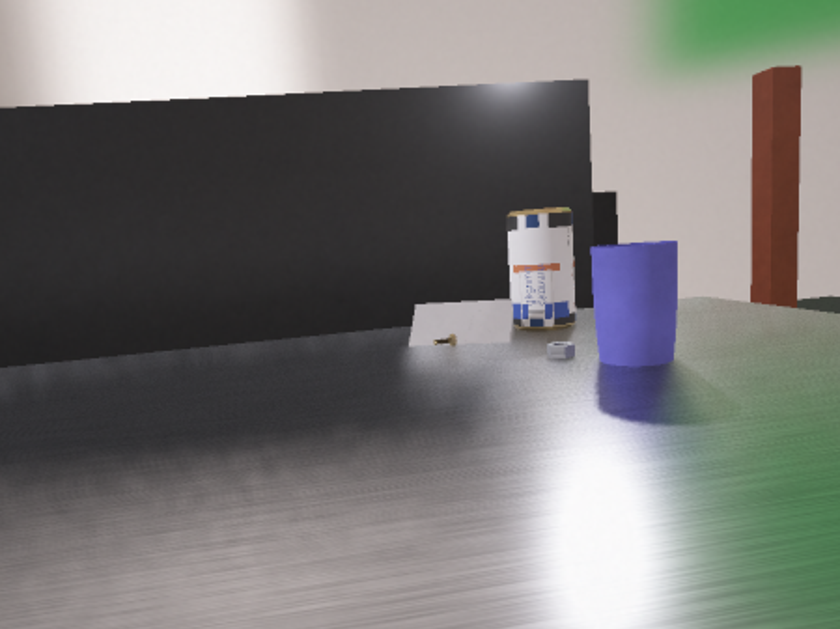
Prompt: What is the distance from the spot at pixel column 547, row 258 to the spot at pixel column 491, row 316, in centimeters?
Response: 8.1cm

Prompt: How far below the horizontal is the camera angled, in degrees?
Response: 7°

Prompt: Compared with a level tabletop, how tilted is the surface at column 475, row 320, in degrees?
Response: 41°

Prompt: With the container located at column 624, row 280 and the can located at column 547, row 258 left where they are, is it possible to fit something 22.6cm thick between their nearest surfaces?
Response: no

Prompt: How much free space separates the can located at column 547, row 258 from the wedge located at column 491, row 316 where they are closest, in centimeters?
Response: 2.0cm

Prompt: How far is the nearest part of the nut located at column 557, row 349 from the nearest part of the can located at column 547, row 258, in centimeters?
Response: 11.8cm

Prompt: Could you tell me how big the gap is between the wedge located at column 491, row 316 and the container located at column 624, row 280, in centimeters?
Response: 11.1cm

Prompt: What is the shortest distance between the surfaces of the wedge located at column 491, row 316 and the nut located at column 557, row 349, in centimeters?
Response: 7.7cm

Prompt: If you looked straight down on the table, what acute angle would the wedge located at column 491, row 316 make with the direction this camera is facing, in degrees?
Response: 76°

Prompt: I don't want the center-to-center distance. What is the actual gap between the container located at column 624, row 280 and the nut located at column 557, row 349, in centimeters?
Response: 2.0cm

